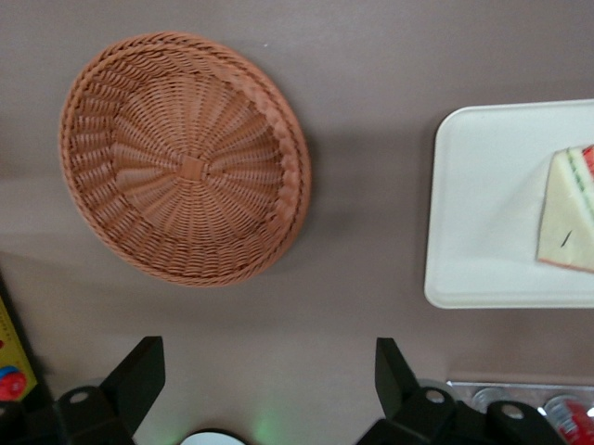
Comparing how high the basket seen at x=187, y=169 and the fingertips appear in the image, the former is higher.
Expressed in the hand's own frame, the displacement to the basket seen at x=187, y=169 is 12.6 centimeters to the left, 7.6 centimeters up and 30.0 centimeters forward.
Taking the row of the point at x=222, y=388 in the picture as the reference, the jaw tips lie above it.
